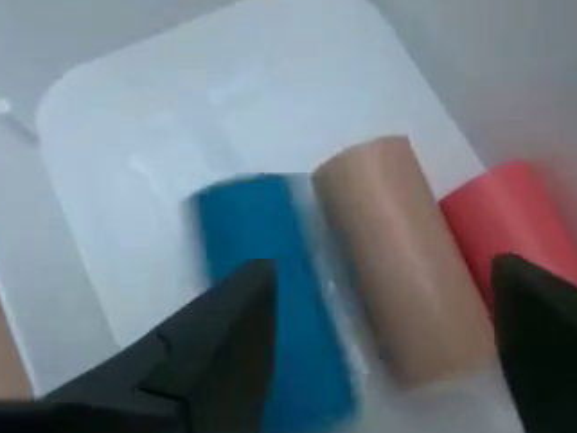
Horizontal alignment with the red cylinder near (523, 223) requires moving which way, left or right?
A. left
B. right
B.
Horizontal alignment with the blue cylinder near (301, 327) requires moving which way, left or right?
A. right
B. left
B.
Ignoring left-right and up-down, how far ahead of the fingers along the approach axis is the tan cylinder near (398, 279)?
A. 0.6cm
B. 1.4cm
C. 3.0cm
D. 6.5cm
C.
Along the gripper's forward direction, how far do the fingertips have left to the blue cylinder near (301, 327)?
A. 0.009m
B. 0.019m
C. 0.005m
B.
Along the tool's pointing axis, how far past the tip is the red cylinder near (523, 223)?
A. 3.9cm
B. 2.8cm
A.
